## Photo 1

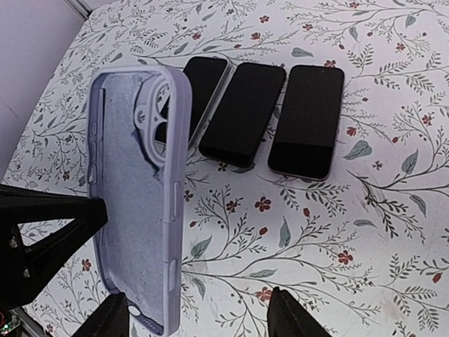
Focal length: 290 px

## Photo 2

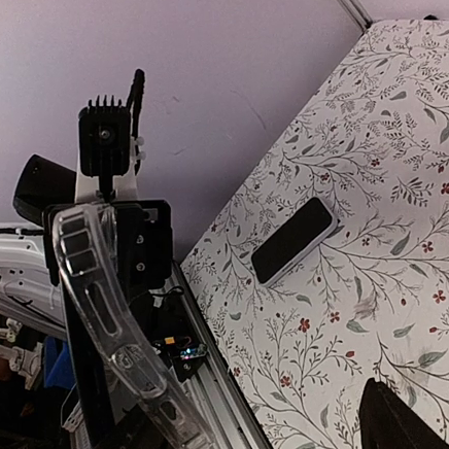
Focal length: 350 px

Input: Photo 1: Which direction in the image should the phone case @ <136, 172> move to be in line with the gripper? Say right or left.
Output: Right.
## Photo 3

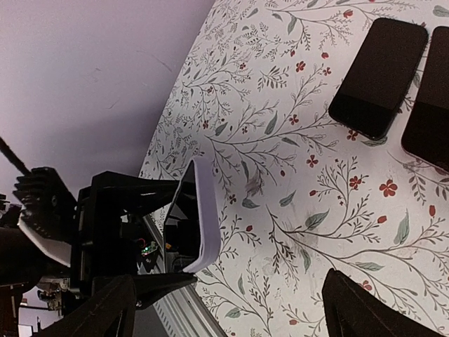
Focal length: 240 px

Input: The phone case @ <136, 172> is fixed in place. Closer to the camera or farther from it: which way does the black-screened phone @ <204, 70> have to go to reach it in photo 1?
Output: Closer.
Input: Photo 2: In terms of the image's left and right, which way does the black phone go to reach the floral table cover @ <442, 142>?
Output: Right.
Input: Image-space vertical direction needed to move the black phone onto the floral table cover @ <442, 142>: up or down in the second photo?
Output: Up.
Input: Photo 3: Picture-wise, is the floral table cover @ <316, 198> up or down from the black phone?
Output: Down.
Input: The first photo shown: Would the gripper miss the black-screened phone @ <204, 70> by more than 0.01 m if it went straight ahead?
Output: Yes.
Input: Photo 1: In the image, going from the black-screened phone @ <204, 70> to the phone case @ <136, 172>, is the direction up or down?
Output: Down.
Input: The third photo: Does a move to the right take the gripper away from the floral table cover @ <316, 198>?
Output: No.
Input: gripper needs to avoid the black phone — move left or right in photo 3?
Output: Left.
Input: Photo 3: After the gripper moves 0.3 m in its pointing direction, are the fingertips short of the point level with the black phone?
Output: No.
